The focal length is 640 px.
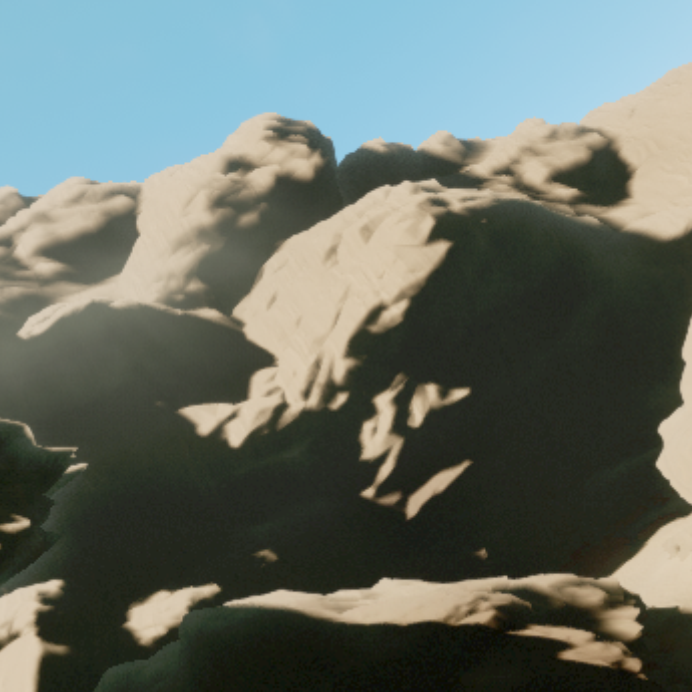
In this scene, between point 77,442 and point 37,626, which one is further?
point 77,442

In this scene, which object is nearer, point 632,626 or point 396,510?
point 632,626

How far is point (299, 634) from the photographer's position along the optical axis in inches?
780

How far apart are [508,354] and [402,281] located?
11625 millimetres

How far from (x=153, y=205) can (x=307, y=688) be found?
73.7 m

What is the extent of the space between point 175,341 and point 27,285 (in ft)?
80.0

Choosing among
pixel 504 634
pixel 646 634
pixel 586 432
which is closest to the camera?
pixel 504 634

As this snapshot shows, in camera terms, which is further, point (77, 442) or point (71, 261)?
point (71, 261)

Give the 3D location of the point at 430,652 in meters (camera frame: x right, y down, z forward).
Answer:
(2.50, 9.07, 17.79)

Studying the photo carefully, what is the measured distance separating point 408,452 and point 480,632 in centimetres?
3631

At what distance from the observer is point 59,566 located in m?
46.7

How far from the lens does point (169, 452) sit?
56462 mm

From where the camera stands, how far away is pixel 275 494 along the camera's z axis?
5367cm

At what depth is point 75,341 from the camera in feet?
215

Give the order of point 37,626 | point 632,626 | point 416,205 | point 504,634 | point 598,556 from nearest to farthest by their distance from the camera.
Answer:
point 504,634 < point 632,626 < point 37,626 < point 598,556 < point 416,205

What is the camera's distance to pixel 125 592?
147 ft

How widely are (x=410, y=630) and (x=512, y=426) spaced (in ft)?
126

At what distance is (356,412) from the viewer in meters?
57.2

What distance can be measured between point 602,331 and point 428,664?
5267 cm

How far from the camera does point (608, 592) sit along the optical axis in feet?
78.3

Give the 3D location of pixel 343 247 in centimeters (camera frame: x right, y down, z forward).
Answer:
(3, -907, 6369)

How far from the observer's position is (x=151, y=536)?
158 ft

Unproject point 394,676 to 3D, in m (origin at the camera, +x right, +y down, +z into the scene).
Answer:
(1.40, 9.59, 17.42)
